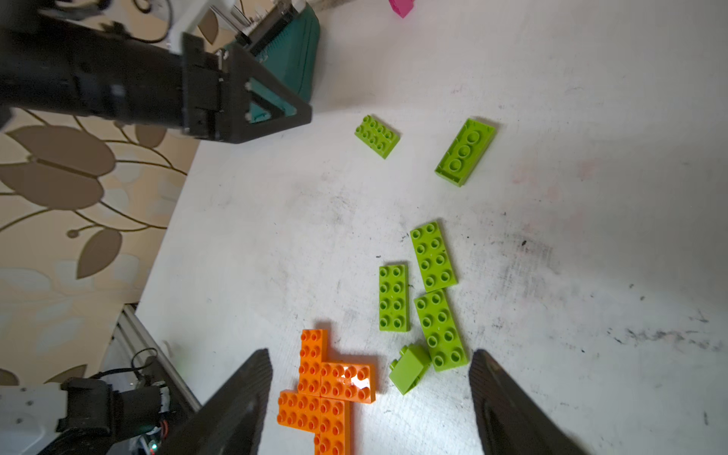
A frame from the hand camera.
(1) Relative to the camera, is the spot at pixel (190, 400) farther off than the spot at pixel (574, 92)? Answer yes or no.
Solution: yes
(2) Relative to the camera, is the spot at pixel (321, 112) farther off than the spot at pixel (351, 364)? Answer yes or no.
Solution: yes
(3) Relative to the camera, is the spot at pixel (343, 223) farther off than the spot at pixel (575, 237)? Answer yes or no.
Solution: yes
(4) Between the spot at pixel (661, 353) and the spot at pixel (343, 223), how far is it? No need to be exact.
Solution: ~0.30 metres
